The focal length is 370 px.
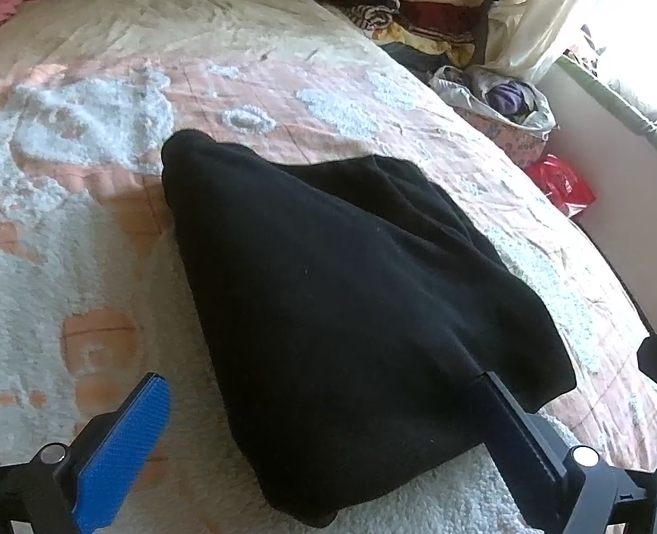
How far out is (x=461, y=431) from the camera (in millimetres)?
150

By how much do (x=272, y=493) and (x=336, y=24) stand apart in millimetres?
1109

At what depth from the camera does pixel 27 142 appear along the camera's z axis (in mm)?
258

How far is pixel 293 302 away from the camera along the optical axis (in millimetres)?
154

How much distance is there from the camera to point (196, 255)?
0.599ft

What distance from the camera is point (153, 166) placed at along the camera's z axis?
11.10 inches

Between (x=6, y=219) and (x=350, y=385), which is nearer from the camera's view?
(x=350, y=385)

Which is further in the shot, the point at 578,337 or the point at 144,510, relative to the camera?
the point at 578,337

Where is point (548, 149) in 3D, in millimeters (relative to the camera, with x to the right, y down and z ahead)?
(1040, -559, 1466)

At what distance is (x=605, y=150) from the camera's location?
48.89 inches

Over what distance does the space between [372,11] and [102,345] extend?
156.6 centimetres

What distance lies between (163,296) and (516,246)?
33.7cm

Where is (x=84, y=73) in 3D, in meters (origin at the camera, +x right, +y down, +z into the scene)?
(-0.337, -0.274, 0.381)

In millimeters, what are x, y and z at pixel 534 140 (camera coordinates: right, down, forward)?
(831, -511, 1261)

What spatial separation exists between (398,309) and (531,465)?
10.3cm

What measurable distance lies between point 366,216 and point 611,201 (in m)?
1.622

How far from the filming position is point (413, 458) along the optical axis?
132 mm

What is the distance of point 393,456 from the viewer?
0.421ft

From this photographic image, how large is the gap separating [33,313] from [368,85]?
58.8 centimetres

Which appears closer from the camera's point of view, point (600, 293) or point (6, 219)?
point (6, 219)

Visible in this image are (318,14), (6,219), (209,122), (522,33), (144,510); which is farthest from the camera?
(522,33)

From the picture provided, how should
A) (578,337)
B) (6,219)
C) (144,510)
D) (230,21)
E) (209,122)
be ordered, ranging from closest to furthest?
(144,510)
(6,219)
(578,337)
(209,122)
(230,21)

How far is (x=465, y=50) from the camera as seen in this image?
4.905 ft
